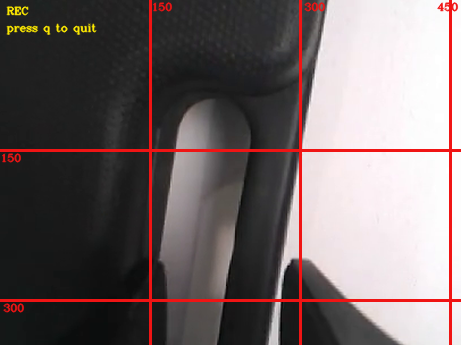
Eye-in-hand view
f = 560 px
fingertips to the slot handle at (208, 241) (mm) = 71
